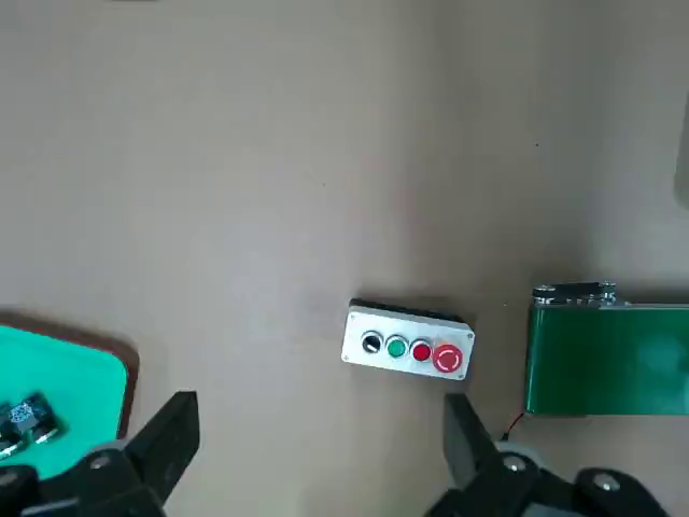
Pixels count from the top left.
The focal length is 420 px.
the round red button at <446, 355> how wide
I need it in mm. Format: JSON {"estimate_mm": 38}
